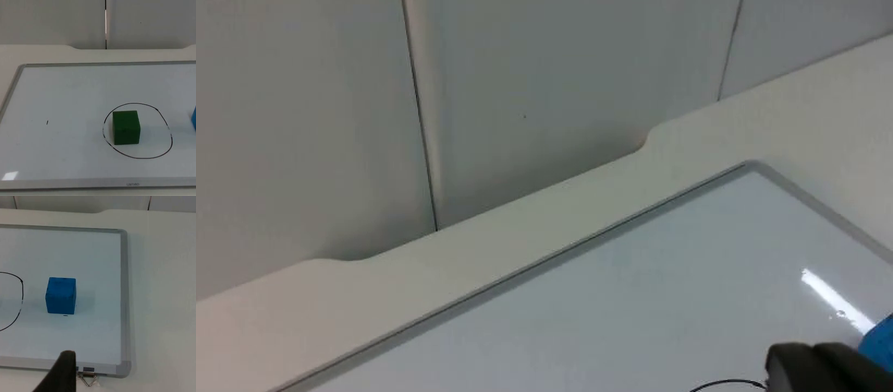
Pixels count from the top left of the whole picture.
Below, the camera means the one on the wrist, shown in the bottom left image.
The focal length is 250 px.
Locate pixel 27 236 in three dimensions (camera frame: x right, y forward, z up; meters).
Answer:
(-0.176, 0.618, 0.144)

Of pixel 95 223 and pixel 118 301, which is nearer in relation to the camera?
pixel 118 301

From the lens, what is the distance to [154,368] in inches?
15.83

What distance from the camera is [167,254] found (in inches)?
23.12

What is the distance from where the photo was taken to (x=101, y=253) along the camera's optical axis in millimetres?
580

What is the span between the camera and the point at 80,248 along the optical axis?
1.932 ft

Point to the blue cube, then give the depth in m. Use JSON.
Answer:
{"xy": [61, 295], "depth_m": 0.428}

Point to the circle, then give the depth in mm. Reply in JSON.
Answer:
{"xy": [21, 303], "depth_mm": 480}

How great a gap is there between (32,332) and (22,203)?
474mm

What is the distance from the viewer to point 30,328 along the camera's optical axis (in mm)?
442

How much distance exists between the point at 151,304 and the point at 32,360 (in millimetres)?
243

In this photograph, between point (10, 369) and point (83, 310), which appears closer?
point (10, 369)

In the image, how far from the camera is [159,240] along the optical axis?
62.1cm

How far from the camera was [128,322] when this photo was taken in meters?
0.46

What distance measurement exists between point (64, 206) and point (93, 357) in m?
0.51

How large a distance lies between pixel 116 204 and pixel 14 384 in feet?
1.85

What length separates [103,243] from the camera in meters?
0.60

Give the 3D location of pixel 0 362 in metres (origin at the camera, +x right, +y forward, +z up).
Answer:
(-0.158, 0.400, -0.112)

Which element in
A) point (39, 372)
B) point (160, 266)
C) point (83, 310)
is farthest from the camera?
point (160, 266)

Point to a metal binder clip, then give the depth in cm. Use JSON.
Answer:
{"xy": [88, 376], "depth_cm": 38.9}
